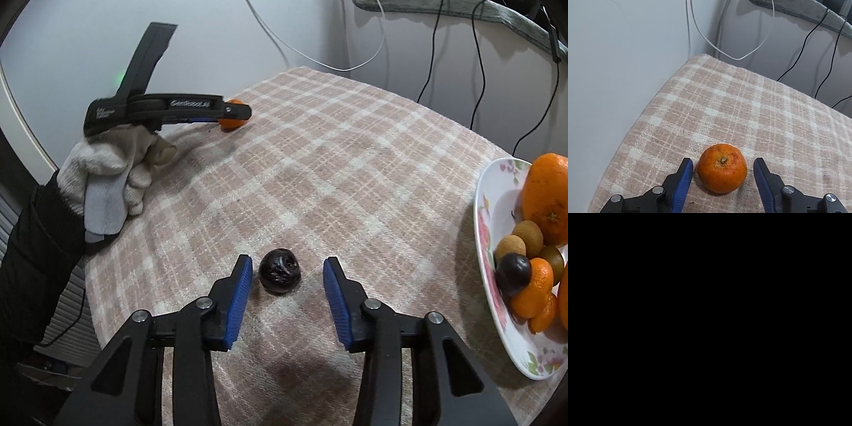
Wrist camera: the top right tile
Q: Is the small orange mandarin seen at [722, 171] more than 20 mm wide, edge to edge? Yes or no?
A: yes
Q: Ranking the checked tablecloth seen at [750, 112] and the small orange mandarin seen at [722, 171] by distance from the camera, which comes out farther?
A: the checked tablecloth
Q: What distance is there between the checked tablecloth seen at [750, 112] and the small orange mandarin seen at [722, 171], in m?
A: 0.101 m
